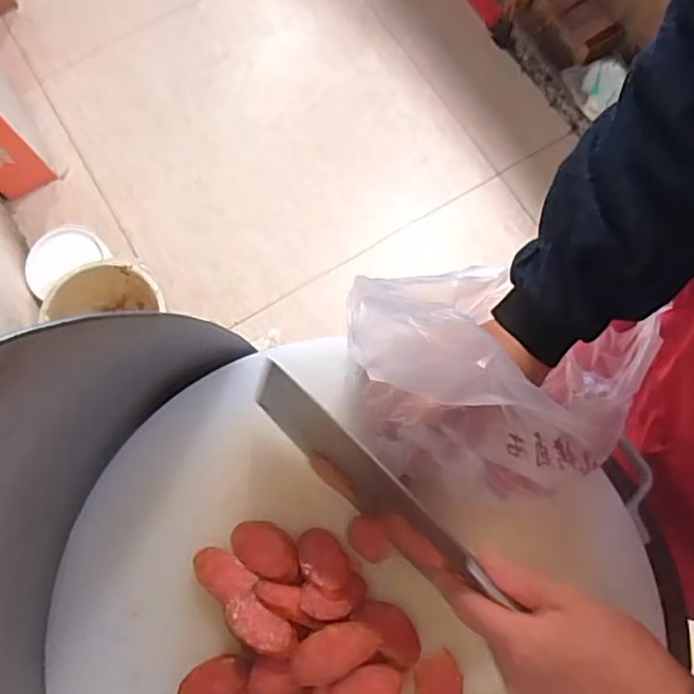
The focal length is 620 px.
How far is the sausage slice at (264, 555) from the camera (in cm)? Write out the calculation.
Edge pixels: (234, 529), (298, 576)
Real size ≈ 5.7 cm
Size in the image = √((298 − 234)² + (576 − 529)²) = 79 px
Depth = focal length × real size / size in the image = 620 × 5.7 / 79 = 44.7 cm
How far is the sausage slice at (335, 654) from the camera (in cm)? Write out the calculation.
Edge pixels: (295, 682), (374, 631)
Real size ≈ 6.2 cm
Size in the image = √((374 − 295)² + (682 − 631)²) = 94 px
Depth = focal length × real size / size in the image = 620 × 6.2 / 94 = 40.9 cm
